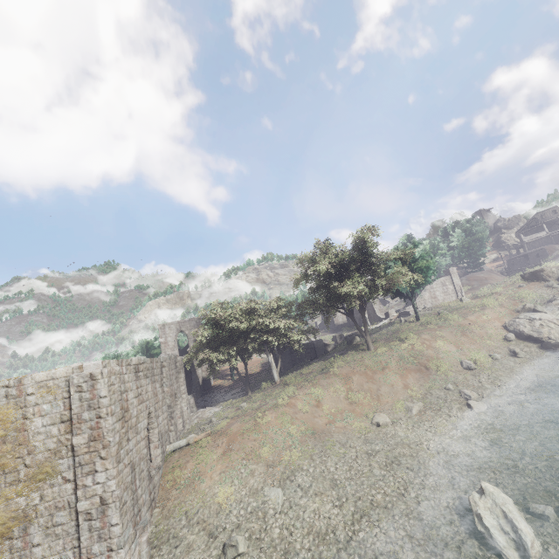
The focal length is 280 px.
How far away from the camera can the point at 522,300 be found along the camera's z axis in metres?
30.5

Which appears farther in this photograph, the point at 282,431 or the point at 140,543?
the point at 282,431

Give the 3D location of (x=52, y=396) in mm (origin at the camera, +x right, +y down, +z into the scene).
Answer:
(-8768, 4511, 10812)

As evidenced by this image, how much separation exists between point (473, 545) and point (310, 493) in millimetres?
6429

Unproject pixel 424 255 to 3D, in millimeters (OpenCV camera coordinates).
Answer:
(17277, -2871, 33406)

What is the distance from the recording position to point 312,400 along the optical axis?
20734 millimetres

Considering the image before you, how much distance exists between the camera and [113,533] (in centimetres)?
976

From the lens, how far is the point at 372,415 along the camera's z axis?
1945 cm

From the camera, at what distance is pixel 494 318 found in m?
29.2

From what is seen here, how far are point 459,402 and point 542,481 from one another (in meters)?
7.41

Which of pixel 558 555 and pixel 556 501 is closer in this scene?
pixel 558 555

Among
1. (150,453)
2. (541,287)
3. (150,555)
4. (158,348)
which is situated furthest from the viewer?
(158,348)

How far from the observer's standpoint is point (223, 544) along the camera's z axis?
1159 centimetres

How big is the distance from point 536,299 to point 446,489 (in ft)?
91.6

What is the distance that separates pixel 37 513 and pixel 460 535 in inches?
598

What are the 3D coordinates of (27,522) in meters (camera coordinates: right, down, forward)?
(-8.76, 8.46, 9.72)

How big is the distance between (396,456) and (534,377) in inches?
557

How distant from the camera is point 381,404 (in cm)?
2047

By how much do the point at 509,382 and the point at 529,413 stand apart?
13.7ft

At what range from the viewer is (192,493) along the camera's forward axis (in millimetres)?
14266

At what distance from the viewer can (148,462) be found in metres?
14.2

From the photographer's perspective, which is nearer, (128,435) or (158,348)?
(128,435)

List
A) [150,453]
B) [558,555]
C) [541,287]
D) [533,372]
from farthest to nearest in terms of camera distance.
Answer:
[541,287] > [533,372] > [150,453] > [558,555]
